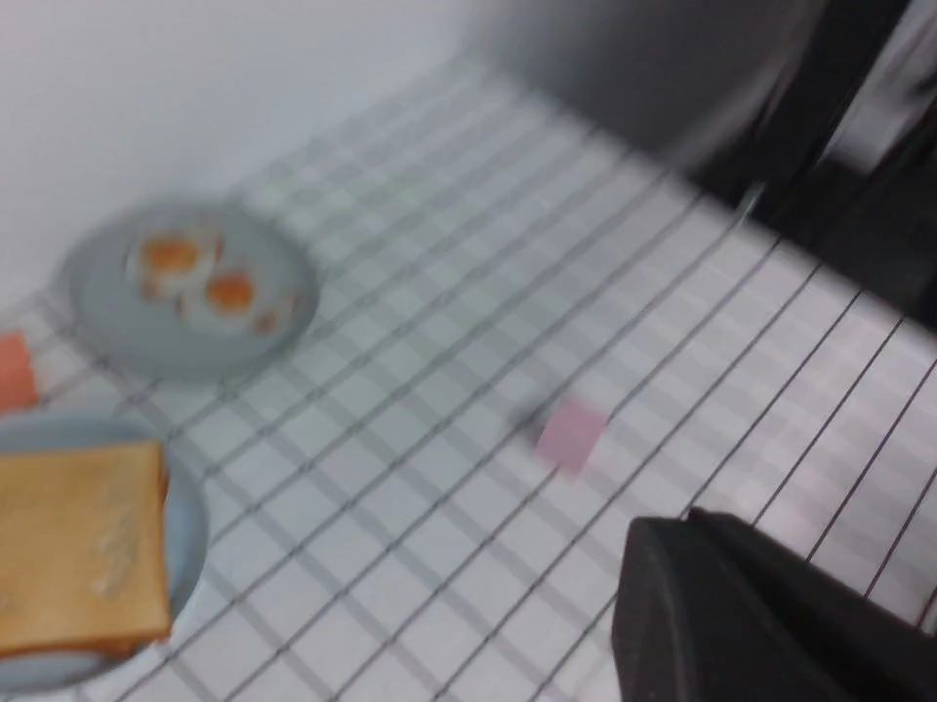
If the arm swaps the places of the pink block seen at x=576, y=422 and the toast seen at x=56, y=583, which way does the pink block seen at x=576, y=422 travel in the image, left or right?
left

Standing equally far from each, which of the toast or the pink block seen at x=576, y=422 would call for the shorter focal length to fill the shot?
the toast

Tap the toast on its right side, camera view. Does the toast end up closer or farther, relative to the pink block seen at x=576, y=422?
farther

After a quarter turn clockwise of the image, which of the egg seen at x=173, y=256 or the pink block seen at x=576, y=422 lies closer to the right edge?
the egg

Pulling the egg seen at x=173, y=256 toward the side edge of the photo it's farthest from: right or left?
right

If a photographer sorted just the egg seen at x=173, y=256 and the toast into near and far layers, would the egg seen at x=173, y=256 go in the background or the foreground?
the background

